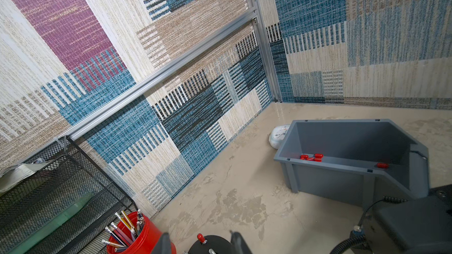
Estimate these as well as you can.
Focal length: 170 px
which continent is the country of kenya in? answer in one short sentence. kenya is in africa.
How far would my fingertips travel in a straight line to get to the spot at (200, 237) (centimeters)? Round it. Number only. 27
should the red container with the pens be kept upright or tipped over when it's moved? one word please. upright
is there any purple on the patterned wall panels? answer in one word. yes
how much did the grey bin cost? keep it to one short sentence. i can't tell what it cost from a photo.
